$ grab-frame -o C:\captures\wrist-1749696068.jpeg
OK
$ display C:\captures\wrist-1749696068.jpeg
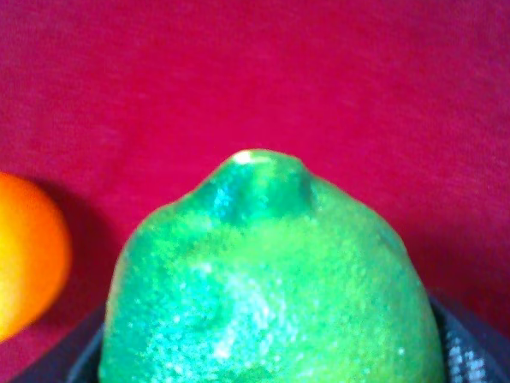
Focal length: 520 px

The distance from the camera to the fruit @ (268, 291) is 7.8 centimeters.
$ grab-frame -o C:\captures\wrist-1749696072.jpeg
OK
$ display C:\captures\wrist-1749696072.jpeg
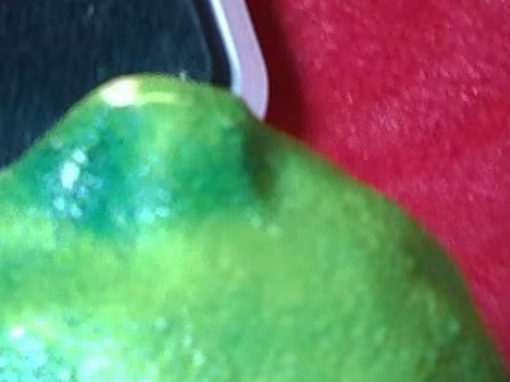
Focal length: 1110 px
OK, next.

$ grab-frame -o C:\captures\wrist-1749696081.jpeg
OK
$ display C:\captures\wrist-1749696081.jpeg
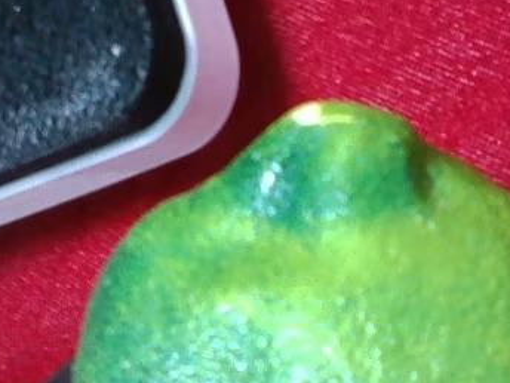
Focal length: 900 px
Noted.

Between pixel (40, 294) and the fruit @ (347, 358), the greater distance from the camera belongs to pixel (40, 294).
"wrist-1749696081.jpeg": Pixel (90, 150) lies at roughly 13.4 centimeters from the camera.
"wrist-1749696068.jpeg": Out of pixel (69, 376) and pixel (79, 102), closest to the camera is pixel (69, 376).
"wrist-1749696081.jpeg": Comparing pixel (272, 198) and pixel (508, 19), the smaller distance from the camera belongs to pixel (272, 198).
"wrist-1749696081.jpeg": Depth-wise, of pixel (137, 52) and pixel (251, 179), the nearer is pixel (251, 179).
